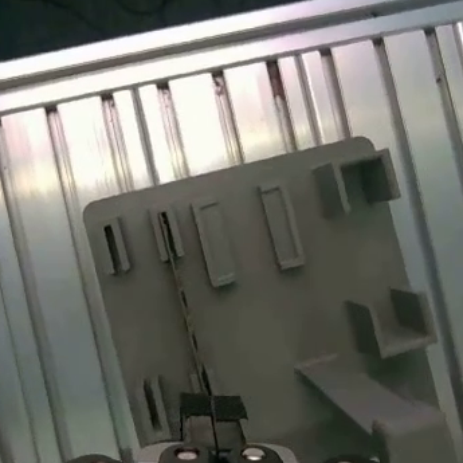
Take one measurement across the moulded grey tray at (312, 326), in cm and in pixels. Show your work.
Real size ≈ 19.8 cm
Opposite edges: (124, 374), (424, 301)
Apparent size = √((424 − 124)² + (374 − 301)²) = 309 px
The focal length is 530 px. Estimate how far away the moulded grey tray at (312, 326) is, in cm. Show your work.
Distance from the camera = focal length × real size / apparent size = 530 × 19.8 / 309 = 34.0 cm
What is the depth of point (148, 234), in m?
0.359
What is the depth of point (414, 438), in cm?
22.6
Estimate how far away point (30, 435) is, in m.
0.360
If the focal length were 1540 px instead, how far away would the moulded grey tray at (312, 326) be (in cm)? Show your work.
Distance from the camera = focal length × real size / apparent size = 1540 × 19.8 / 309 = 98.7 cm
